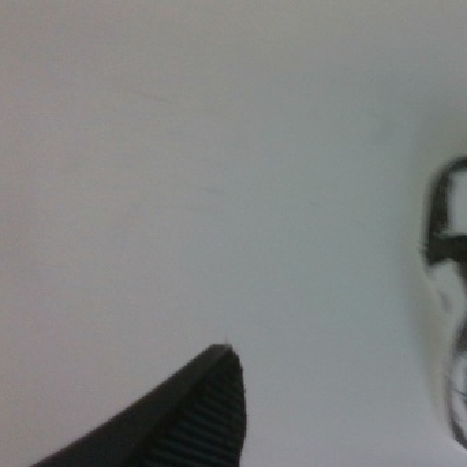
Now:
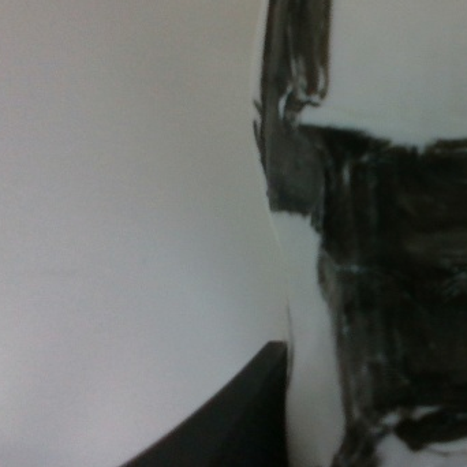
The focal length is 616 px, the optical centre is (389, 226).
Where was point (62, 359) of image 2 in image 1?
[363, 347]
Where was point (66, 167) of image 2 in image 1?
[364, 277]
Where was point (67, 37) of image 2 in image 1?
[364, 237]
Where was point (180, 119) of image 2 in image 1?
[397, 257]
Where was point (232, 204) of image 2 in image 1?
[415, 283]
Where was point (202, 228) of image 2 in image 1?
[406, 293]
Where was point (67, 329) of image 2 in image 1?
[365, 335]
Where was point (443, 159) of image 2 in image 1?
out of view
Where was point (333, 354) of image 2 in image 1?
out of view
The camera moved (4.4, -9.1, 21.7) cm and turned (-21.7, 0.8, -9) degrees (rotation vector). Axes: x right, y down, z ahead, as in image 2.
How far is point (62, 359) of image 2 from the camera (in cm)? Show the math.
Same point in image 1: (363, 347)
Lens distortion: small
Corrected for the turn = (363, 347) rotated by (21.7, -0.8, 9) degrees = (354, 106)
Disparity in x = 354 - 62 = 292 px
Pixels from centre = 354 - 389 = -35 px
Depth = (focal length × move right - pixels from centre × move ahead) / disparity = (616 × 4.4 - (-35) × 21.7) / 292 = (2710.4 - (-759.5)) / 292 = 3469.9 / 292 = 11.9 cm
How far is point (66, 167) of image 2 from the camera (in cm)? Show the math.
Same point in image 1: (364, 277)
Lens distortion: small
Corrected for the turn = (364, 277) rotated by (21.7, -0.8, 9) degrees = (365, 33)
Disparity in x = 365 - 66 = 299 px
Pixels from centre = 365 - 389 = -24 px
Depth = (focal length × move right - pixels from centre × move ahead) / disparity = (616 × 4.4 - (-24) × 21.7) / 299 = (2710.4 - (-520.8)) / 299 = 3231.2 / 299 = 10.8 cm
